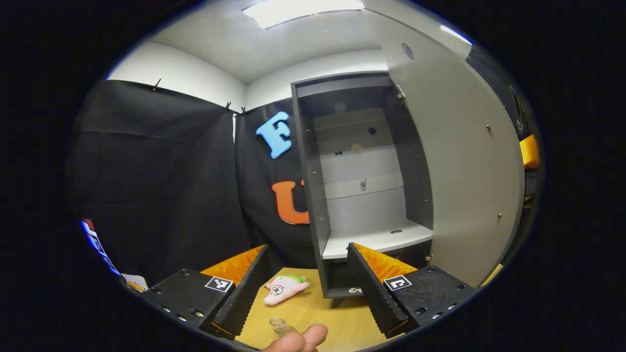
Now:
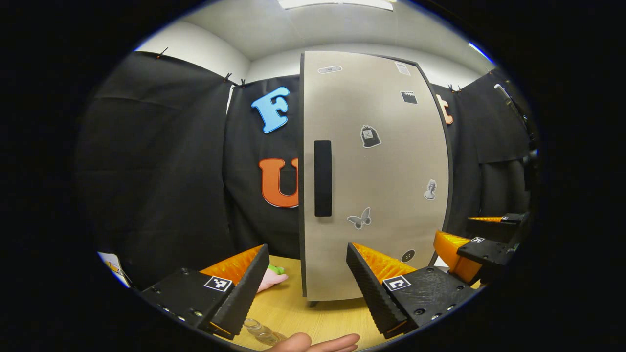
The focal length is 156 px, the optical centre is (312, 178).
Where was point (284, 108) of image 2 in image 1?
[287, 132]
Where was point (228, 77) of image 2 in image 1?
[228, 106]
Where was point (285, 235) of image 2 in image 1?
[304, 249]
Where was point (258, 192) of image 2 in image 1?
[275, 213]
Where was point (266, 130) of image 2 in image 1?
[273, 155]
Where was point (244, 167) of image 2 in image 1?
[259, 192]
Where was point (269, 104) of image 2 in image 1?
[272, 130]
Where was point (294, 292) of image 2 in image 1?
[317, 296]
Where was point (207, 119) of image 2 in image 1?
[217, 150]
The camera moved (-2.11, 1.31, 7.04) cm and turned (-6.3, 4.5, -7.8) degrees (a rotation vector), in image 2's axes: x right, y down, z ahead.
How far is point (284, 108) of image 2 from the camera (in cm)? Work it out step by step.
Same point in image 1: (287, 132)
Lens distortion: too large to triangulate
Depth by eye ≈ 85.3 cm
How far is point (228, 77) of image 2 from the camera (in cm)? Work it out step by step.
Same point in image 1: (228, 106)
Lens distortion: too large to triangulate
Depth by eye ≈ 78.9 cm
